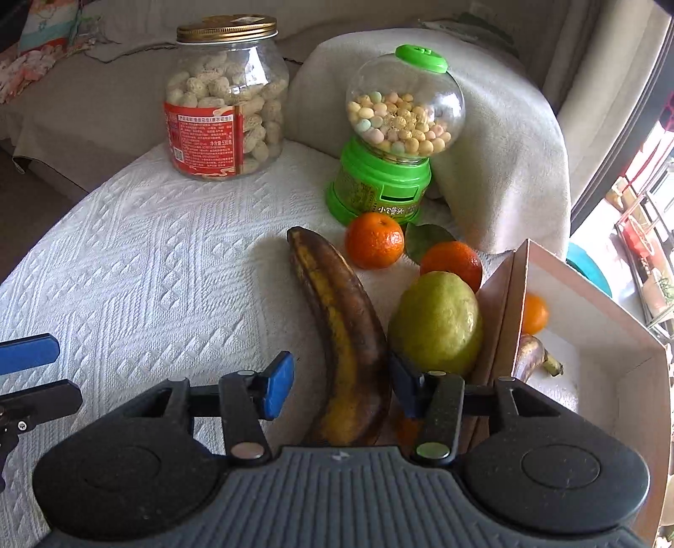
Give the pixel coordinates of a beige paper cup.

Not in frame

Say whether pixel (509, 192) is located less than 100 mm from the camera that shot this. True or false?

False

How far do you reckon pixel (212, 100) is from the brown-spotted banana at (346, 337)?

About 204 mm

depth from camera for the gold-lidded peanut jar

About 203 mm

Where in the image do you see a green pear, and how far from the camera (in mm)?

(438, 320), 158 mm

